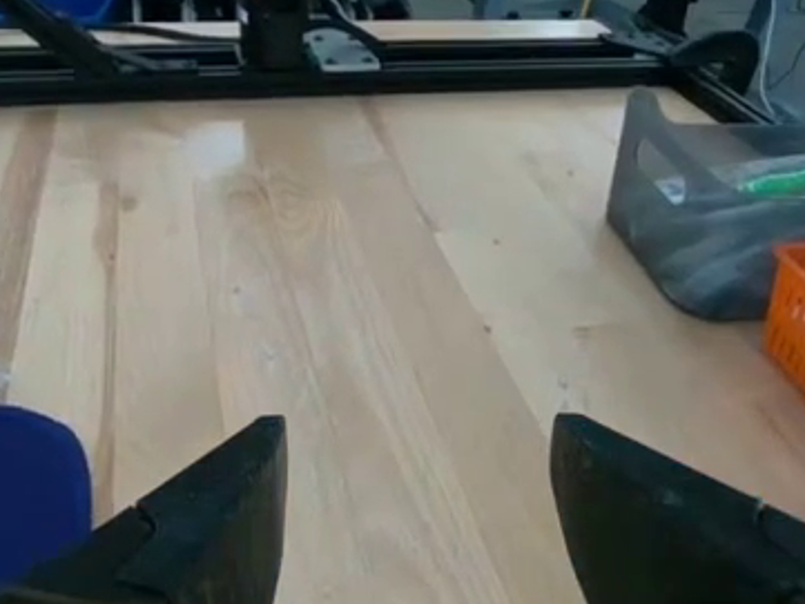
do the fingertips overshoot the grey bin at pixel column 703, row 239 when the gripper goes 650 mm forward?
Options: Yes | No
Yes

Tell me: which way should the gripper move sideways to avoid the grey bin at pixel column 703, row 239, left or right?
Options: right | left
left

